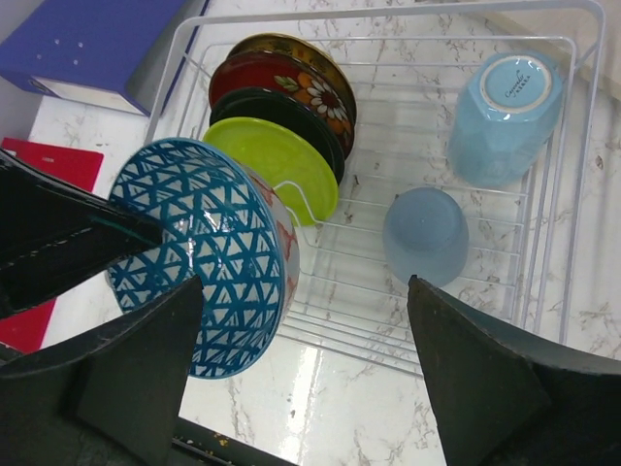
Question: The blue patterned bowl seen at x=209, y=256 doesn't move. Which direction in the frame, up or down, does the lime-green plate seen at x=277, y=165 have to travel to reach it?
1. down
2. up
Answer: 1

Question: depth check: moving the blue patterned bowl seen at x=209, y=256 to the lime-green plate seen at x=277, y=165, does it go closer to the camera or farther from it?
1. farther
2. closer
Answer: 1

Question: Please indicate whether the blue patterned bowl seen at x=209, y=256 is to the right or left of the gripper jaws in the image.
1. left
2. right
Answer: 1

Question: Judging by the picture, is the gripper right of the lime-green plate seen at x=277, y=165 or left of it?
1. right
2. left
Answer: 1

